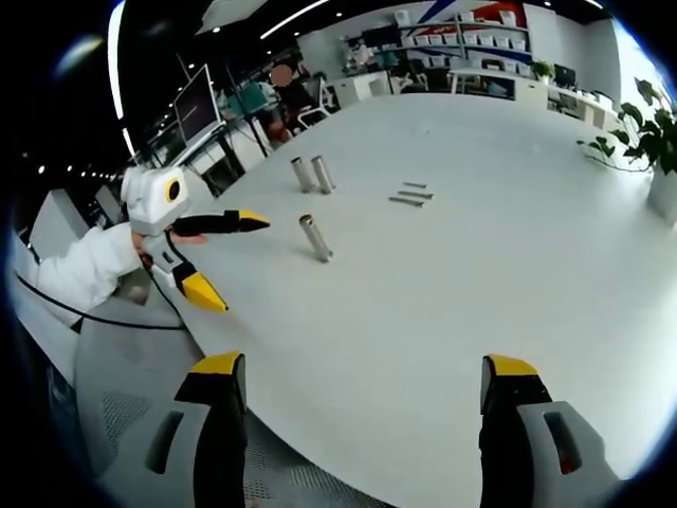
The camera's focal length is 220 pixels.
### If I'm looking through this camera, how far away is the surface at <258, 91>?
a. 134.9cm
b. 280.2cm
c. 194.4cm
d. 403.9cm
a

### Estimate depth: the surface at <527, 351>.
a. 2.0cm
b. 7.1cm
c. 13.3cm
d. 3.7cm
c

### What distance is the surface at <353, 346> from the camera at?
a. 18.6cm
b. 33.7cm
a

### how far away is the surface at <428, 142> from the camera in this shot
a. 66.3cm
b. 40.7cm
b

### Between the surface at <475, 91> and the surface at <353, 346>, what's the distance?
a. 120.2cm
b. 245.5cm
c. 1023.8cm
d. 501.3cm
d

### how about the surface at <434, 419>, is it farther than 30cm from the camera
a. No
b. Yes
a

